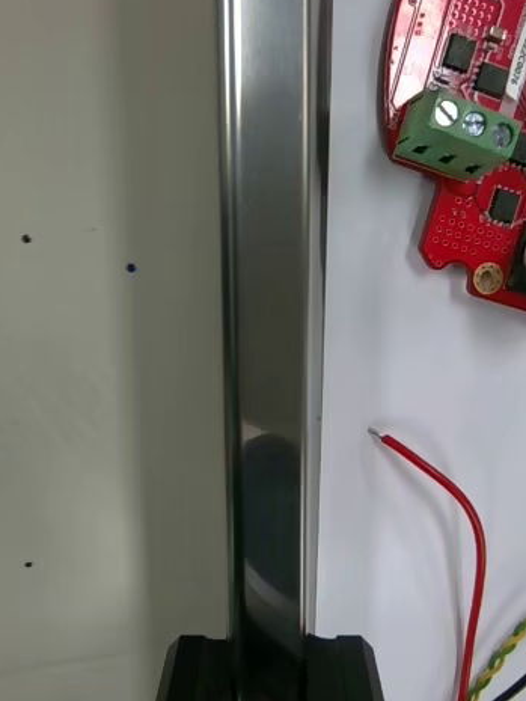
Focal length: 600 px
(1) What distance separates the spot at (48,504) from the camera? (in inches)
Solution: Around 4.9 inches.
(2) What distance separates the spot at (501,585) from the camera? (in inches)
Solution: Around 5.9 inches.
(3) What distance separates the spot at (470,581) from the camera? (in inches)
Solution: Around 6.0 inches.
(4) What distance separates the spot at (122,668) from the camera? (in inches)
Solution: Around 5.3 inches.
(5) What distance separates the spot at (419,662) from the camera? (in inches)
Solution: Around 6.0 inches.
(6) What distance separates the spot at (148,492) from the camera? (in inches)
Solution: Around 5.0 inches.
